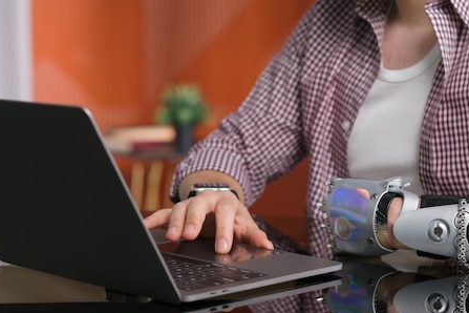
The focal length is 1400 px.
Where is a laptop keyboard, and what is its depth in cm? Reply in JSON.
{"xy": [204, 273], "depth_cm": 142.8}
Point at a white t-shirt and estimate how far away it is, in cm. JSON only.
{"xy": [392, 123], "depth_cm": 209.6}
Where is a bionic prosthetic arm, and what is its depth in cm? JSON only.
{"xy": [420, 222], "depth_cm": 159.1}
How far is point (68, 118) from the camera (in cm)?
123.7
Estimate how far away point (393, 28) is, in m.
2.19
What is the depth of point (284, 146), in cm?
229.8
